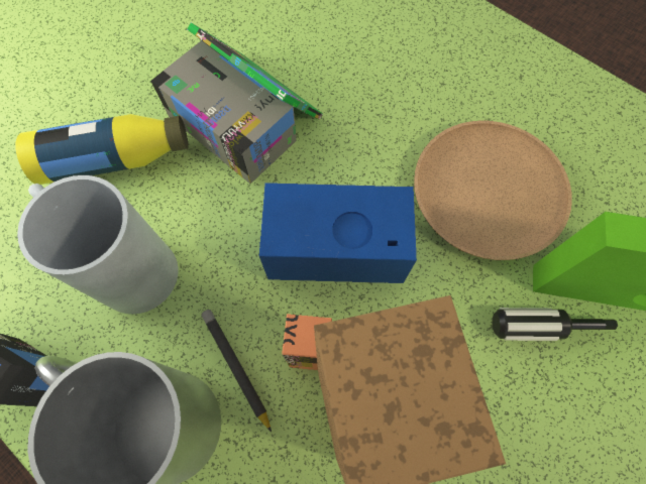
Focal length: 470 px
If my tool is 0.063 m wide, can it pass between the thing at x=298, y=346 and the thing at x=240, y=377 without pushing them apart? No.
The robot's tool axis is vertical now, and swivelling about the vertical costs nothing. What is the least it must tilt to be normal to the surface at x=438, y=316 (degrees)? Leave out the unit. 0
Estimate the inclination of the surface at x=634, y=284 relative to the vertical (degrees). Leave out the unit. 0
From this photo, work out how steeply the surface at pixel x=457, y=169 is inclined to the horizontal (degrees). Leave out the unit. 0
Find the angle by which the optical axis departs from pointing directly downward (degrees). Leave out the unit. 21
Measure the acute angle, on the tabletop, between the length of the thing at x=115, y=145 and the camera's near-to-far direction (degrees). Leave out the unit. 78
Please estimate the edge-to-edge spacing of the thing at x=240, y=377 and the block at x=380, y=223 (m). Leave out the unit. 0.053
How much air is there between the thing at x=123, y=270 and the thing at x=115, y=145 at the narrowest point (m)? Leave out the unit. 0.044
